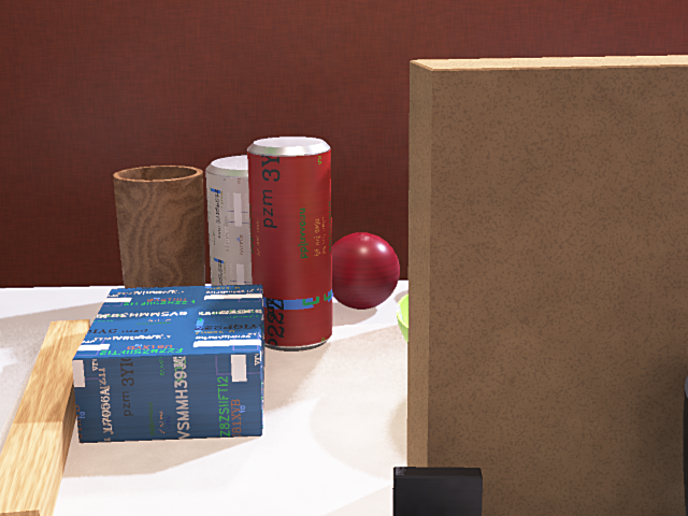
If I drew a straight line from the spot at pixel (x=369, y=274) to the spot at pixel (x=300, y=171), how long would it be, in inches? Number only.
4.7
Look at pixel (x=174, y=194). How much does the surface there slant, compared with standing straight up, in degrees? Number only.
1
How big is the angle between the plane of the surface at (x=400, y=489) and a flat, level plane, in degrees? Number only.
90
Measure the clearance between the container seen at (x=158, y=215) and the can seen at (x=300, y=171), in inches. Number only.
3.0
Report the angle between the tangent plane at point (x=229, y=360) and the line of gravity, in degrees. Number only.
1
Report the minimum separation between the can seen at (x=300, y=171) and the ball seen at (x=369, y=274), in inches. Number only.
1.3
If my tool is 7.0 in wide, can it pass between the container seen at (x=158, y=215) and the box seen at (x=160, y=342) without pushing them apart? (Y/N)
N
